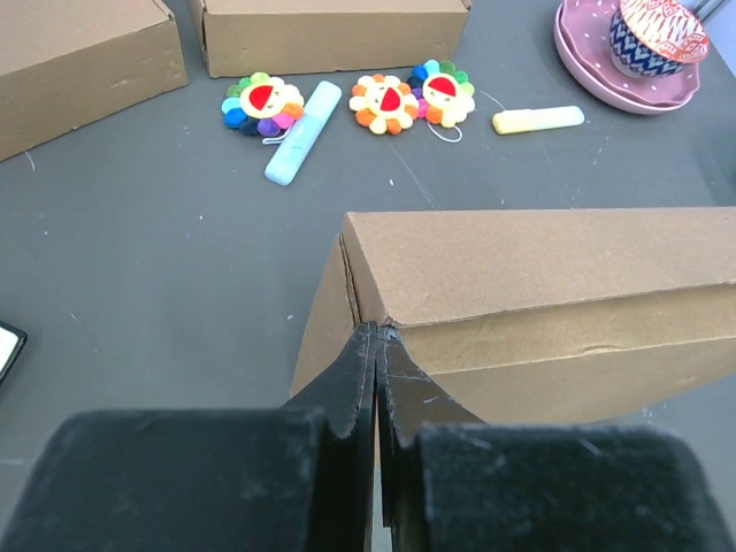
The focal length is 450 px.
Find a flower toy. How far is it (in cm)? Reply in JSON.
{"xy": [384, 104], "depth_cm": 42.5}
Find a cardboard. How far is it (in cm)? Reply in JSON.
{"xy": [277, 37], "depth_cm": 39.5}
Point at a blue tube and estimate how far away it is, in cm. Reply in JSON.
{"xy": [292, 152], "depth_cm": 38.1}
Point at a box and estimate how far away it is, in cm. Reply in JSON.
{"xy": [545, 316], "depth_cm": 16.8}
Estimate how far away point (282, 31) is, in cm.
39.1
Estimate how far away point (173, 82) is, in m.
0.385
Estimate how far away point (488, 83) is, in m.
0.505
